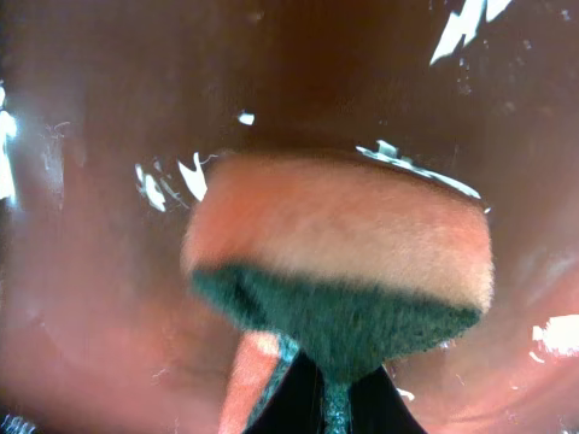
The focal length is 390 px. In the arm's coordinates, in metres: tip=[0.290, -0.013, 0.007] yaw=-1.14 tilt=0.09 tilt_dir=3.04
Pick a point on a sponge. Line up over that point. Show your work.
Sponge: at (334, 241)
Where the gripper would land: (335, 325)
Error right in the picture ~ 0.000 m
Error up in the picture ~ 0.031 m
Picture right, in the arm's axes = (cos(yaw), sin(yaw)) = (cos(-1.14), sin(-1.14)) = (0.418, -0.909)
Picture up, in the arm's axes = (-sin(yaw), cos(yaw)) = (0.909, 0.418)
Move = error right * picture right + error up * picture up = 0.000 * (0.418, -0.909) + 0.031 * (0.909, 0.418) = (0.028, 0.013) m
Goal = tip + move = (0.290, -0.013) + (0.028, 0.013) = (0.318, 0.000) m
Distance to move = sqrt(0.028**2 + 0.013**2) = 0.031 m
Lined up before moving (within 0.02 m)? 0.031 >= 0.02, so no
